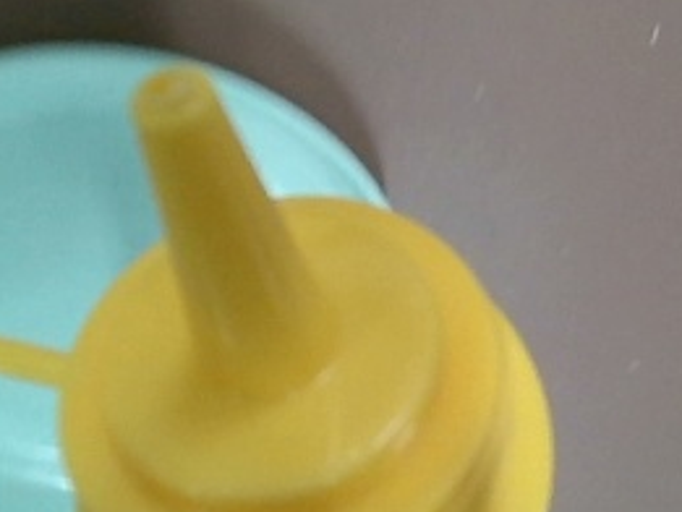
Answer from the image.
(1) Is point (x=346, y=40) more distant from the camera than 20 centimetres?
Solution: Yep.
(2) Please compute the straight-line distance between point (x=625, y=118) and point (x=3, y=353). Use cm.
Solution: Around 22.6 centimetres.
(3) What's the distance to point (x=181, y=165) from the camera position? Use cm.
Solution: Around 8.4 centimetres.
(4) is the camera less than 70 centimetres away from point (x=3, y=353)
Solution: Yep.
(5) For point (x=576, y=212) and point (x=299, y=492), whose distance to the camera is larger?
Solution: Point (x=576, y=212).
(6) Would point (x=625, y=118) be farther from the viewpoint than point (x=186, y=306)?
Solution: Yep.
